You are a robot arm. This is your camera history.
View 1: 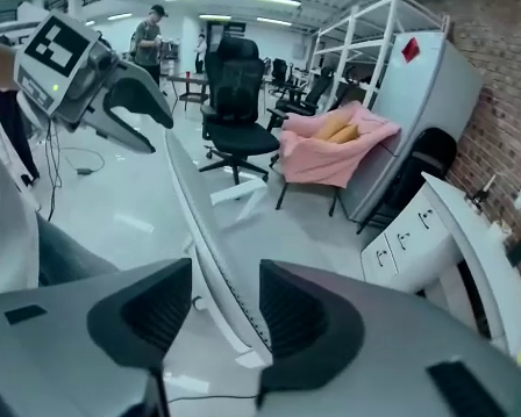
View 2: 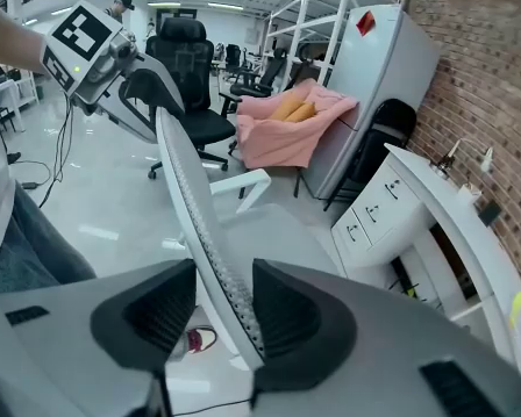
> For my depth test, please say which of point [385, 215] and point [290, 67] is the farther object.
I think point [290, 67].
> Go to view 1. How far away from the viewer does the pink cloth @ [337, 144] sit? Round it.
Somewhere near 1.1 m.
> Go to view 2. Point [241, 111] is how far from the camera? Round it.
Its depth is about 1.3 m.
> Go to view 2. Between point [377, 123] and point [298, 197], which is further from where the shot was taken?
That would be point [298, 197].
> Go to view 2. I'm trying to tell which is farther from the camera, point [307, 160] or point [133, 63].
Point [307, 160] lies farther out.
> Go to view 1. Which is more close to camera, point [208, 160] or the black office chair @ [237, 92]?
The black office chair @ [237, 92] is closer to the camera.
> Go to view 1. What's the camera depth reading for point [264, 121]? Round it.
2.8 m.
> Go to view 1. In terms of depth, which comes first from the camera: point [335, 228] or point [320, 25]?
Point [335, 228] is nearer.
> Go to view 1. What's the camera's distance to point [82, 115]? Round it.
About 0.1 m from the camera.
